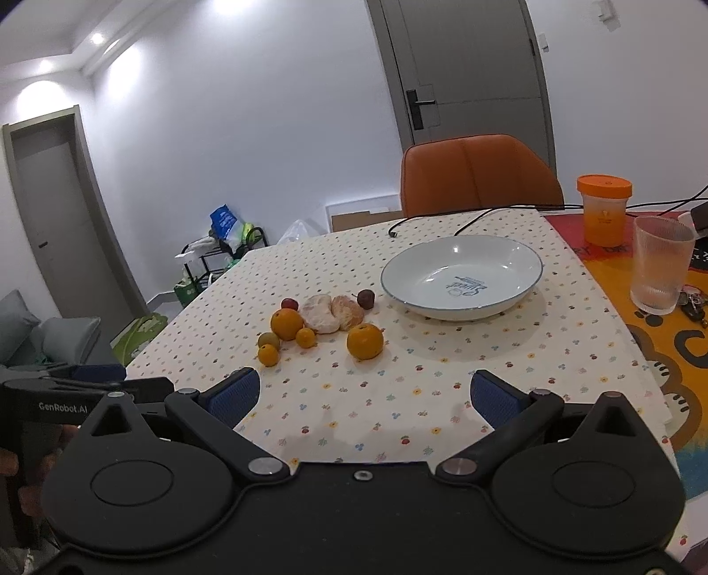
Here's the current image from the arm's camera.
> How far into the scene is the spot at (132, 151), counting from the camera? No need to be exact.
approximately 1.9 meters
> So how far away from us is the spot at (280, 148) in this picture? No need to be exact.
approximately 1.8 meters
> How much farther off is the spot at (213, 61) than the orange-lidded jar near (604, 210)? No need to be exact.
approximately 1.2 meters
